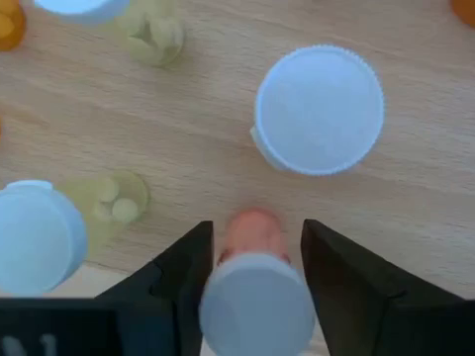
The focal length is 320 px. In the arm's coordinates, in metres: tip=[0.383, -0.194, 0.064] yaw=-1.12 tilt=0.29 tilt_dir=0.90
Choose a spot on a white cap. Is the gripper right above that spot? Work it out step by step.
White cap: pixel (256, 296)
Going straight down, the gripper lands at: (258, 234)
Offset right in the image ≈ 0.001 m
Offset up in the image ≈ -0.004 m
Image right, in the arm's axes = (cos(yaw), sin(yaw)) = (cos(-1.12), sin(-1.12)) = (0.436, -0.900)
Image up, in the arm's axes = (-sin(yaw), cos(yaw)) = (0.900, 0.436)
Move = offset right × image right + offset up × image up = 0.001 × (0.436, -0.900) + (-0.004) × (0.900, 0.436) = (-0.003, -0.003) m
Goal = tip + move = (0.383, -0.194) + (-0.003, -0.003) = (0.380, -0.197) m
Length of the move = √((-0.003)² + (-0.003)²) = 0.004 m
Lined up (within 0.02 m)? 0.004 < 0.02, so yes
